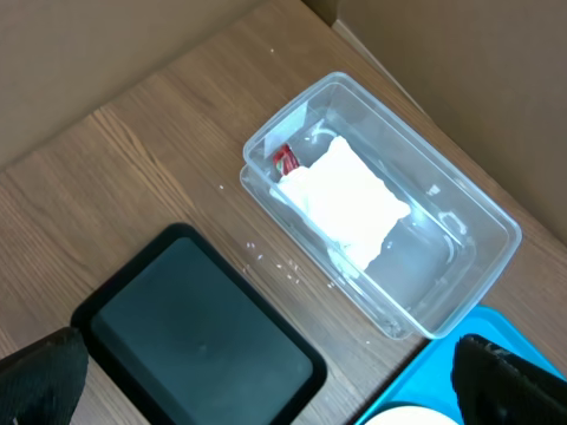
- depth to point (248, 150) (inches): 18.3
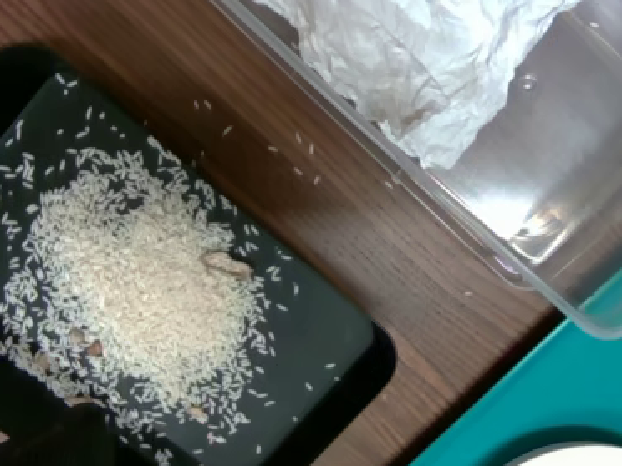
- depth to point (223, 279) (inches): 13.5
